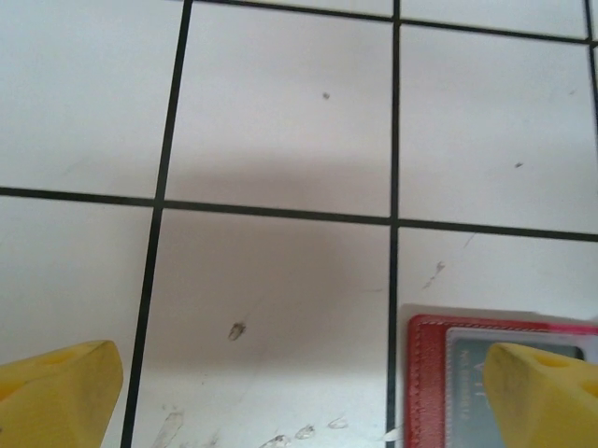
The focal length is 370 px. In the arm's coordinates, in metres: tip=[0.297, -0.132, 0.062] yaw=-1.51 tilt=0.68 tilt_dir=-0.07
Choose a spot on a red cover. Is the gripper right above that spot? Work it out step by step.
Red cover: at (426, 330)
Spot straight below the gripper: (287, 340)
Offset right in the image ≈ 0.056 m
Offset up in the image ≈ 0.004 m
Image right, in the arm's axes = (cos(yaw), sin(yaw)) = (cos(-1.51), sin(-1.51)) = (0.061, -0.998)
Image up, in the arm's axes = (-sin(yaw), cos(yaw)) = (0.998, 0.061)
Move = offset right * image right + offset up * image up = 0.056 * (0.061, -0.998) + 0.004 * (0.998, 0.061) = (0.007, -0.056) m
New position = tip + move = (0.297, -0.132) + (0.007, -0.056) = (0.304, -0.188) m
Length of the move = sqrt(0.007^2 + (-0.056)^2) = 0.056 m
Lined up (within 0.02 m)? 0.056 >= 0.02, so no
